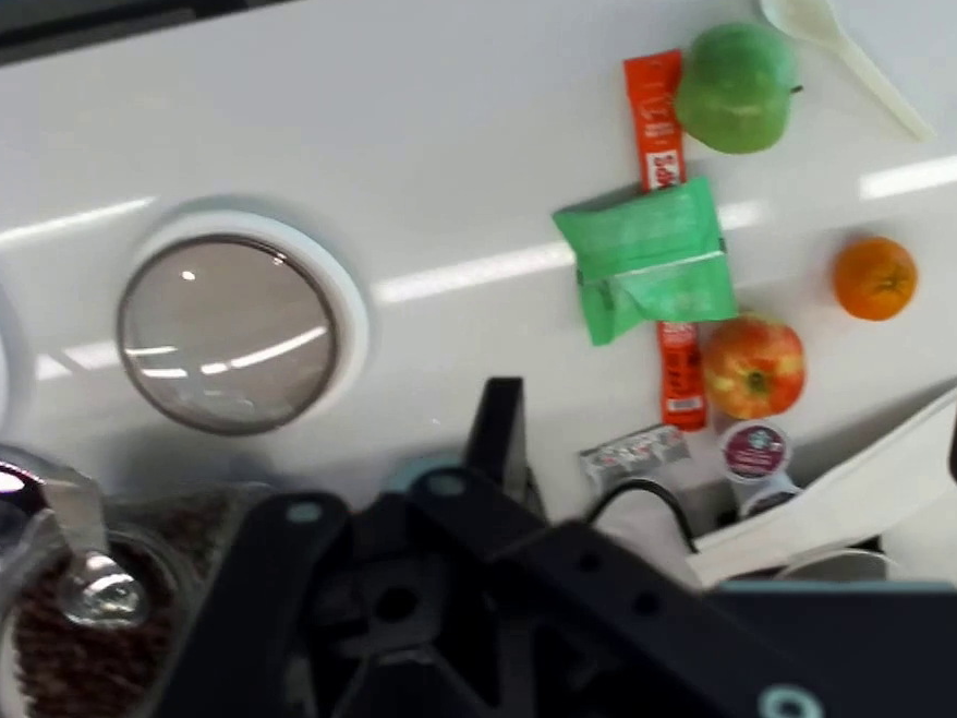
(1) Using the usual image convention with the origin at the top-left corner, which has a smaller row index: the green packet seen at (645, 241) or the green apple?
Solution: The green apple
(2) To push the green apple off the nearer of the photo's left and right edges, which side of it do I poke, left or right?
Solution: Left
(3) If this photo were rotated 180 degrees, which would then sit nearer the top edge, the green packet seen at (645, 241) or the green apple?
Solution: The green packet
